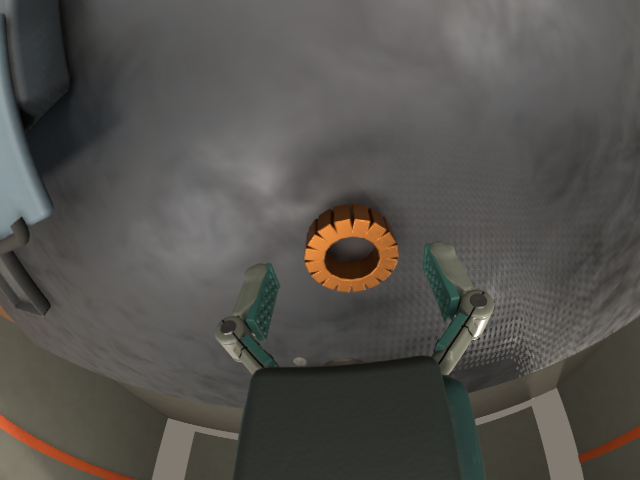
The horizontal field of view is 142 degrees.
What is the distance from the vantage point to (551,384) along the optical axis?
318.1 cm

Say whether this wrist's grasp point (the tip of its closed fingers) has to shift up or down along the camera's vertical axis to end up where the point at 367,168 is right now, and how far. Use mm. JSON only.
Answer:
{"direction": "up", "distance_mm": 51}

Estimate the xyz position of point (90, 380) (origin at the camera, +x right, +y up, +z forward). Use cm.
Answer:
(-404.6, -247.7, 277.6)

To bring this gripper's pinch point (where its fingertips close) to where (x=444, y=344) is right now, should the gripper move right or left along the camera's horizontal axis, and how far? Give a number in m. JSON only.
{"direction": "right", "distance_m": 0.025}

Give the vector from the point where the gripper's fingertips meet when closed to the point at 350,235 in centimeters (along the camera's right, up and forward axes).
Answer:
(0.3, 1.4, 2.1)

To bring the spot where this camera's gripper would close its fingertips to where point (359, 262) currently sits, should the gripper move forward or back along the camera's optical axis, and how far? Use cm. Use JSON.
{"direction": "forward", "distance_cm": 5.2}

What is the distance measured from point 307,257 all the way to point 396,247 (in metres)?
0.05

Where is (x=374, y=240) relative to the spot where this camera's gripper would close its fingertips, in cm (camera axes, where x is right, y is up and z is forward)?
(1.7, 1.1, 2.3)

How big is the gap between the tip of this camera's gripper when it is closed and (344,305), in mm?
93

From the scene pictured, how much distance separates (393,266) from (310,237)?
5.4 cm

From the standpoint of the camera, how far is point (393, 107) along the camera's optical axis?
4.52 inches

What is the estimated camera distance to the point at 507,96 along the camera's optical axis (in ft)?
0.34

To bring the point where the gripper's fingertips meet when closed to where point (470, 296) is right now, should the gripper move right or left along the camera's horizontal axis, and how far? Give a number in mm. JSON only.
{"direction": "right", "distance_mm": 40}

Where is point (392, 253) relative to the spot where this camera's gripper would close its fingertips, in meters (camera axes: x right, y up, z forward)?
(0.029, 0.004, 0.028)

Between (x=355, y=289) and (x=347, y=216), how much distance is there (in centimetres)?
5.4

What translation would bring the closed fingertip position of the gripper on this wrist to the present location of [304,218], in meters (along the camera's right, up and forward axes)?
(-0.023, 0.025, 0.037)

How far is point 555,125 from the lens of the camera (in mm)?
105

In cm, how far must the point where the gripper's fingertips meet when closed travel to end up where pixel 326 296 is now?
8.4

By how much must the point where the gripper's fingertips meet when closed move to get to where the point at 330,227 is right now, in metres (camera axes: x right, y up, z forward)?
(-0.008, 0.018, 0.019)

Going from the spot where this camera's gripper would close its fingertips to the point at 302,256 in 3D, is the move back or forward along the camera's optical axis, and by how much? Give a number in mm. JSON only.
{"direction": "forward", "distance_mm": 54}
